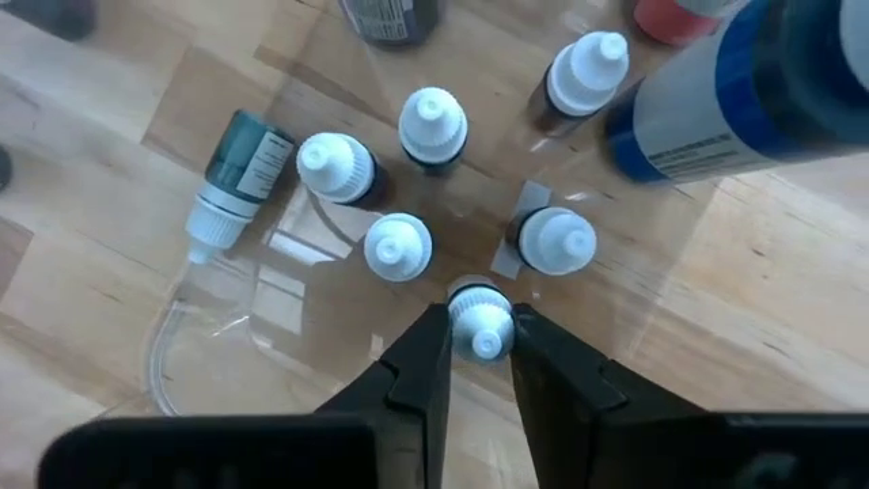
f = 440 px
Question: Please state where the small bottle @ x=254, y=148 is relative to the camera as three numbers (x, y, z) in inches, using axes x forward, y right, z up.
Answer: (5.1, -2.2, 1.1)

